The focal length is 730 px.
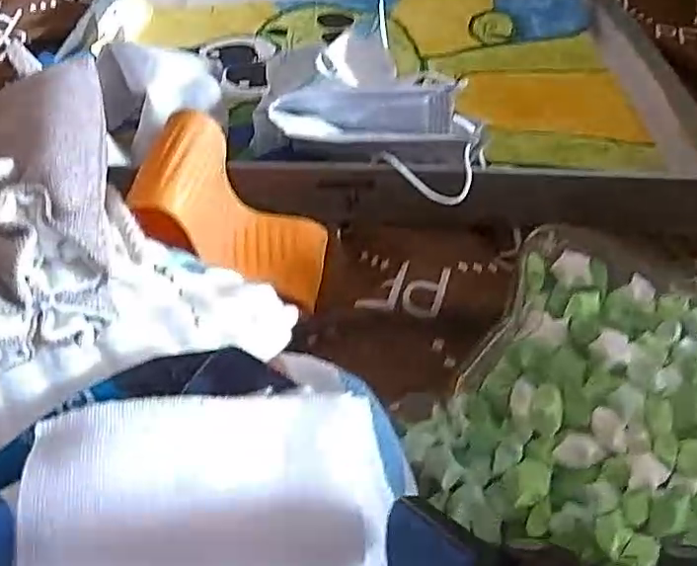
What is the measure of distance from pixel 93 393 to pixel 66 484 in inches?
1.37

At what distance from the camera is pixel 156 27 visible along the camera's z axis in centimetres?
48.6

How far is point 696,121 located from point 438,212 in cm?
16.3

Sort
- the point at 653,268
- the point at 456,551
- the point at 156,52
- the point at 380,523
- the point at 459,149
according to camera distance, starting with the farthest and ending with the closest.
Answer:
the point at 156,52, the point at 459,149, the point at 653,268, the point at 380,523, the point at 456,551

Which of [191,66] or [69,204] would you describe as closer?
[69,204]

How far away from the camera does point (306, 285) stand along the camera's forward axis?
0.925ft

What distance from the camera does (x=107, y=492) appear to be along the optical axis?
149 mm

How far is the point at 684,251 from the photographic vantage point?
12.39 inches

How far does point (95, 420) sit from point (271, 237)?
130 mm

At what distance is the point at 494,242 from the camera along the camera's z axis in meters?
0.315

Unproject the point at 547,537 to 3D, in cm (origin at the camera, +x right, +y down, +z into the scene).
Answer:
(5.8, 6.9, 19.3)

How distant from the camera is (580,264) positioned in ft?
0.794

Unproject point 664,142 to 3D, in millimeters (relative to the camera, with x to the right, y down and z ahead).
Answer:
(177, -77, 373)

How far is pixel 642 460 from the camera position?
19.1 centimetres

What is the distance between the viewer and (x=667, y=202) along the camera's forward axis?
309mm

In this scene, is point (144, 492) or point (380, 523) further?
point (380, 523)

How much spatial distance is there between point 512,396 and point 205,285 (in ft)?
0.318

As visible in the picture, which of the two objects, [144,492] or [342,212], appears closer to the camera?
[144,492]

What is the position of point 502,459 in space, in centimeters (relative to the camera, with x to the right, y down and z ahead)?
(4.5, 4.9, 20.3)

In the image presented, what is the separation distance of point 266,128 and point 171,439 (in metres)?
0.177

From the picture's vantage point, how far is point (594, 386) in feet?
0.696

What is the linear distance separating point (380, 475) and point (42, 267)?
0.321ft

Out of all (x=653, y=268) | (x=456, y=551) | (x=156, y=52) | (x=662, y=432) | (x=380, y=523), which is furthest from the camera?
(x=156, y=52)
